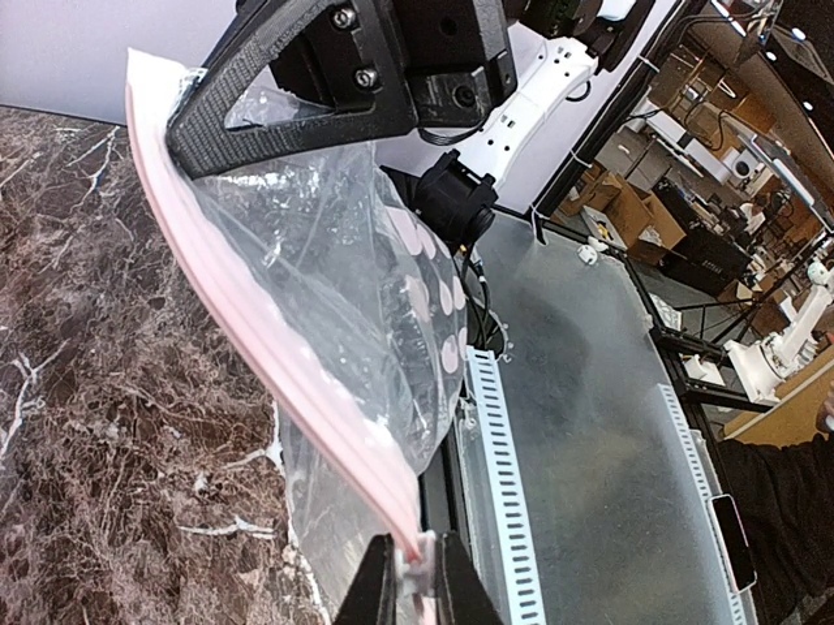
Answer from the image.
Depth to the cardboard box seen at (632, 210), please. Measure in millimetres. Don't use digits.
Two thousand nine hundred sixty-six millimetres

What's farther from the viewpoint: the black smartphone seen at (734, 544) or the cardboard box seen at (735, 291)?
The cardboard box

